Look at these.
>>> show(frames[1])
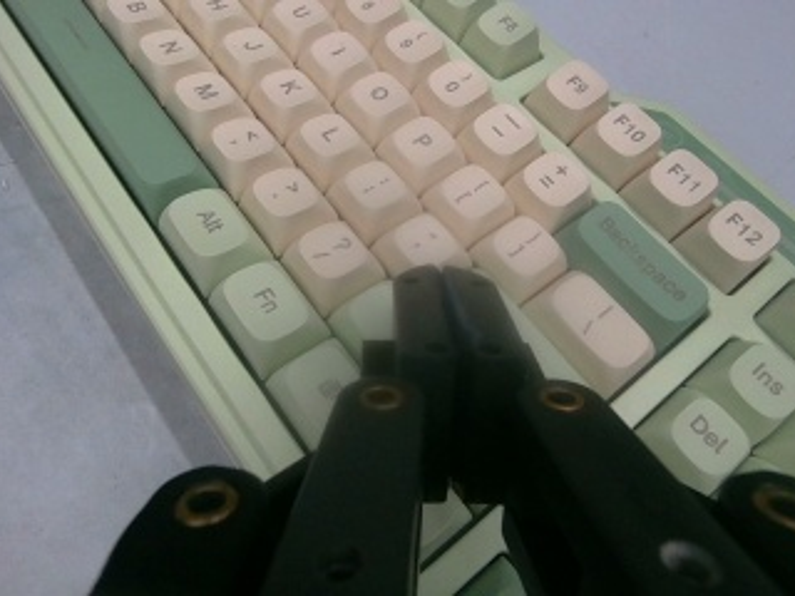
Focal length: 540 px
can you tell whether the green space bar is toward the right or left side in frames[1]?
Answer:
left
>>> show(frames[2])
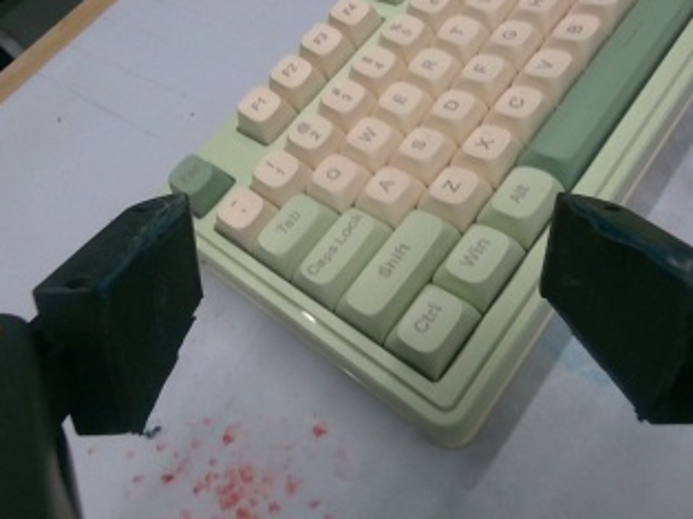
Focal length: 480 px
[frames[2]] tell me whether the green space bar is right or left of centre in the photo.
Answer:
right
